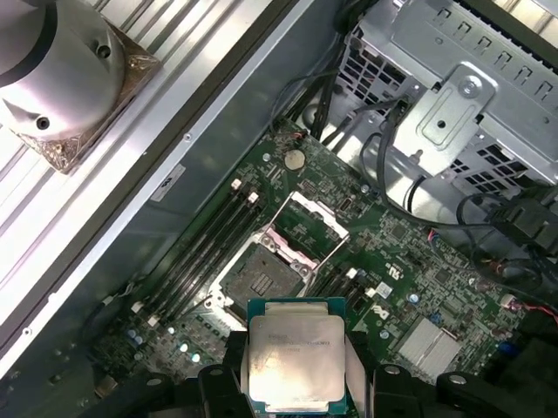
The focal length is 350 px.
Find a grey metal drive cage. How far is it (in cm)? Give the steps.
Location: (471, 97)
Endpoints: (418, 161), (502, 33)
Size in the image = sqrt((502 - 418)**2 + (161 - 33)**2) = 153 px
Actual size ~ 11.9 cm
Depth = focal length * actual size / size in the image = 350 * 11.9 / 153 = 27.2 cm
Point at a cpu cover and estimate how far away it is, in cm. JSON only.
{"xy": [307, 228], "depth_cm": 33.6}
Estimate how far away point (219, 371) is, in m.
0.111
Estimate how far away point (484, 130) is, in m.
0.260
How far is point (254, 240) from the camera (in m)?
0.334
